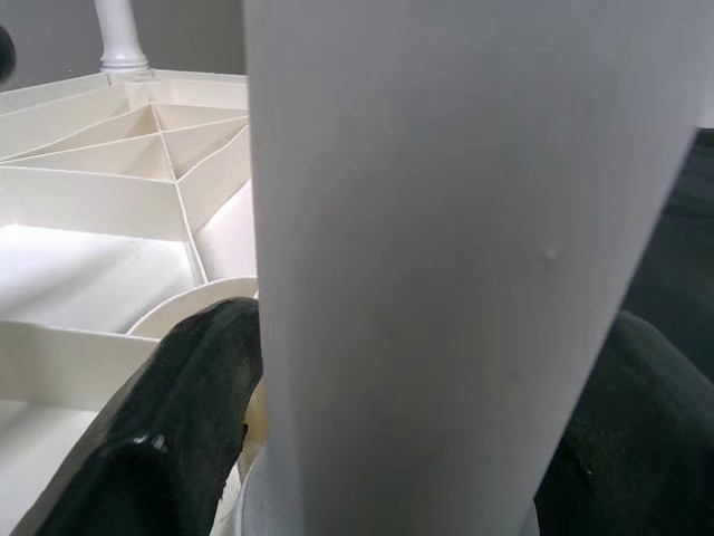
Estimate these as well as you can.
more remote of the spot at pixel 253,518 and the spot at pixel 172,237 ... The spot at pixel 172,237
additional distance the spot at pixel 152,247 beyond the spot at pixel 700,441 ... 21.1 centimetres
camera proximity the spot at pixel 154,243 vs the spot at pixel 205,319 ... The spot at pixel 205,319
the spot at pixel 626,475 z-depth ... 6.2 centimetres
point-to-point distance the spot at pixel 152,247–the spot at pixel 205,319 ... 21.6 centimetres
